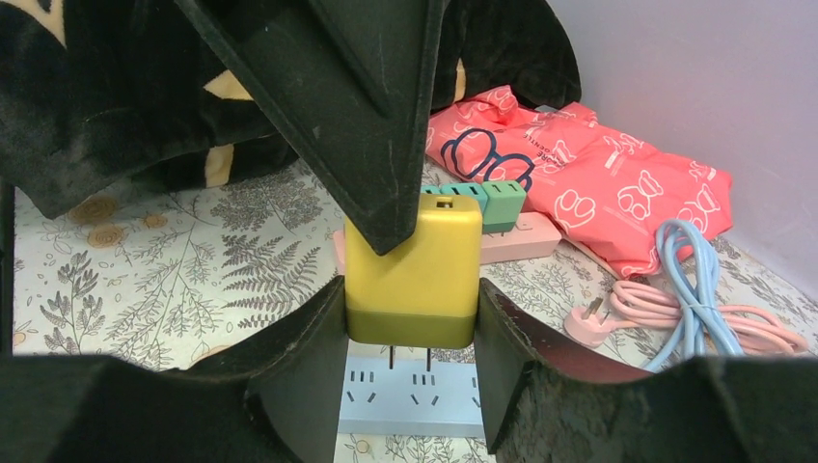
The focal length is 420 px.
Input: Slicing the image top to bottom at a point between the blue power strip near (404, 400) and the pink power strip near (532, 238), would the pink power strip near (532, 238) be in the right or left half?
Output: Right.
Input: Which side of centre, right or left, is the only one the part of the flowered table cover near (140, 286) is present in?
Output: Left.
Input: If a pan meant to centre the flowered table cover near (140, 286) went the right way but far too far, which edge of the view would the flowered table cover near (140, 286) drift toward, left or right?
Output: Right.
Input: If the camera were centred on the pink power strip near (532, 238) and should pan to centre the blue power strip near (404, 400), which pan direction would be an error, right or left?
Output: Right.
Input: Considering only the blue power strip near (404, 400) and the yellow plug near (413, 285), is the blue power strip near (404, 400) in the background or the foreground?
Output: The background.
